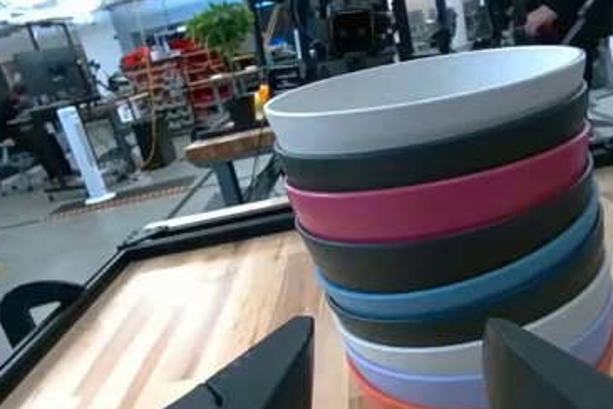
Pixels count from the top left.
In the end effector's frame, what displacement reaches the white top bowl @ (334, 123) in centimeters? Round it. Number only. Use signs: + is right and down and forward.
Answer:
[-2, -3, +11]
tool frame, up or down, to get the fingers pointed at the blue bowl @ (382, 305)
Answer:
down
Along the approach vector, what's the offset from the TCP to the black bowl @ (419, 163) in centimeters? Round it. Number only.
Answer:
11
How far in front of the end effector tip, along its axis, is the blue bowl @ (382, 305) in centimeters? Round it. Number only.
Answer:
12
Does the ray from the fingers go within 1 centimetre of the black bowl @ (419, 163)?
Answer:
no
